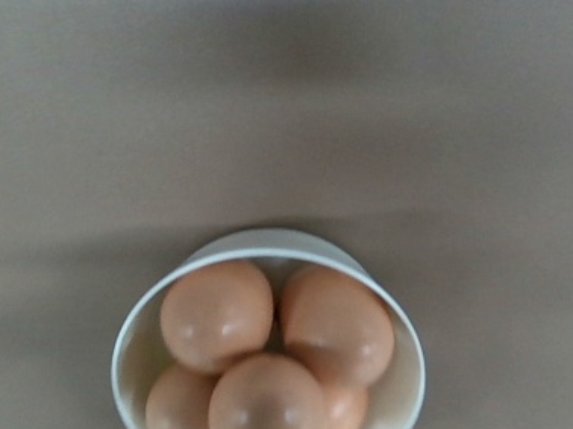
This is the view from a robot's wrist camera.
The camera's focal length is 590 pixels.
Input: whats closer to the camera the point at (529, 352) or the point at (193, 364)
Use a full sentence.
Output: Of the point at (193, 364) and the point at (529, 352), the one nearer the lens is the point at (193, 364).
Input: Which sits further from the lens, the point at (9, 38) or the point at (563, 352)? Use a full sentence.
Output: For the point at (563, 352) versus the point at (9, 38), the deeper object is the point at (563, 352).
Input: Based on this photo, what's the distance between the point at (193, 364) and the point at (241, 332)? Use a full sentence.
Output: Measured point to point, the point at (193, 364) and the point at (241, 332) are 22 millimeters apart.
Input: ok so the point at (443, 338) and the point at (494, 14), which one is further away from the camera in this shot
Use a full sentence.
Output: Comparing the point at (443, 338) with the point at (494, 14), the object at greater depth is the point at (443, 338).
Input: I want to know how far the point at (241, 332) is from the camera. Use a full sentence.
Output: From the lens, the point at (241, 332) is about 209 millimeters away.
